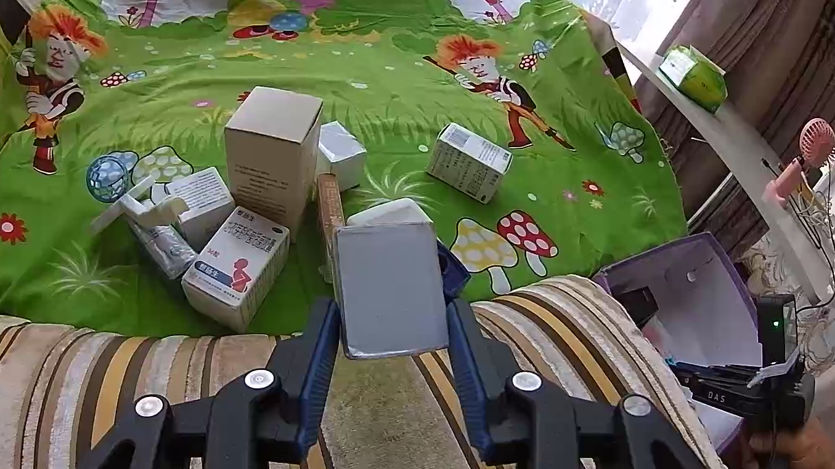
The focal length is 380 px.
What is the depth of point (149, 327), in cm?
20.2
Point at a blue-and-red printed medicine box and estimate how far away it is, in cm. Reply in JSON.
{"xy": [235, 271], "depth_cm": 20.7}
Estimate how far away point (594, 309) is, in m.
0.223
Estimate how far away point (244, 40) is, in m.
0.472
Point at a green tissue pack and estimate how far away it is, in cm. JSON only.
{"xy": [696, 75], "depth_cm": 51.8}
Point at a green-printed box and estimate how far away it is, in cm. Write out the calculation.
Location: (470, 162)
Edges: (434, 145), (501, 180)
Size in pixels = √((501 - 434)² + (180 - 145)²) = 76 px
Actual size ≈ 6.7 cm
Distance = focal length × actual size / size in pixels = 380 × 6.7 / 76 = 33.5 cm
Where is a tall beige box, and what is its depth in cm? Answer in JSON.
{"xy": [271, 157], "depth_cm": 21.6}
